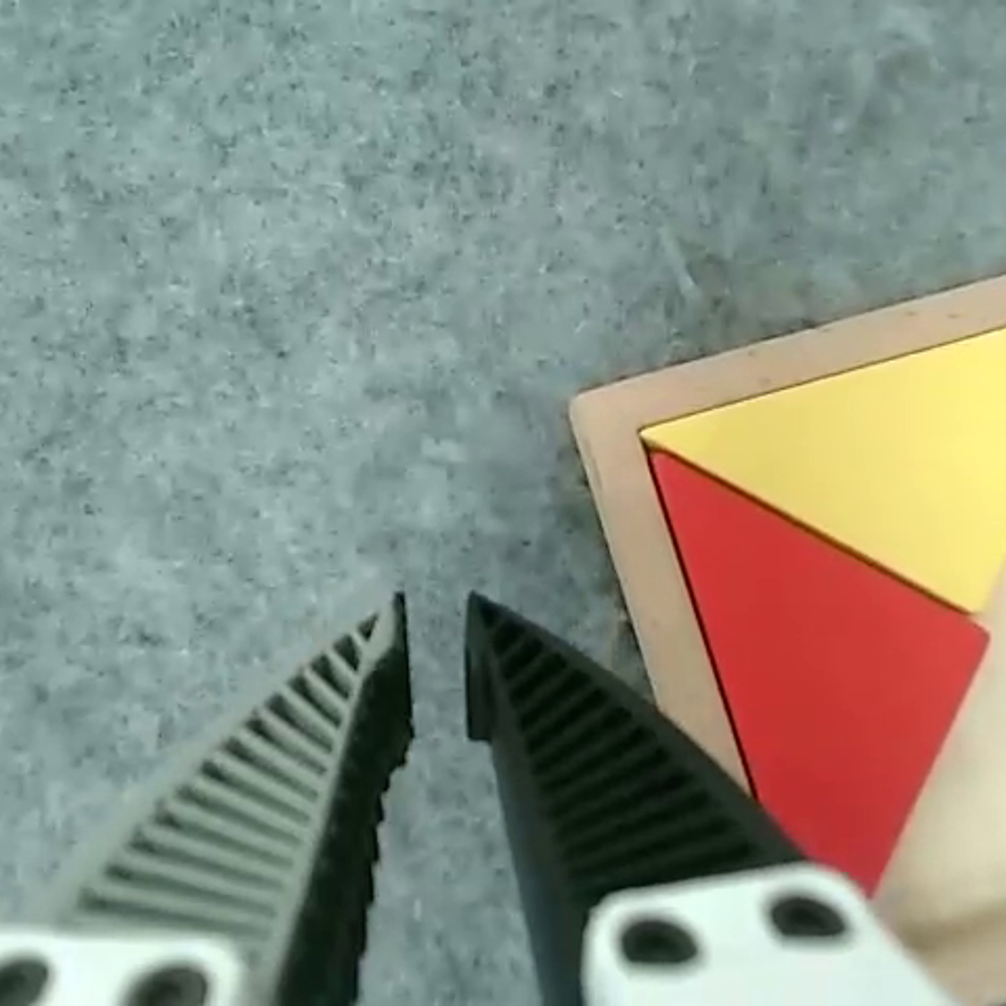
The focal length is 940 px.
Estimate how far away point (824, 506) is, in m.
0.174
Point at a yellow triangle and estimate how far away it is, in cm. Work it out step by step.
Location: (912, 460)
Opposite edges: (882, 364), (947, 600)
Size in the image = sqrt((947 - 882)**2 + (600 - 364)**2) = 245 px
Actual size ~ 4.5 cm
Depth = focal length * actual size / size in the image = 940 * 4.5 / 245 = 17.3 cm
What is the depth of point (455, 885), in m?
0.166
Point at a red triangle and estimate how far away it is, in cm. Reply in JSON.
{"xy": [841, 665], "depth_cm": 16.8}
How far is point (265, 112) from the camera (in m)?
0.193
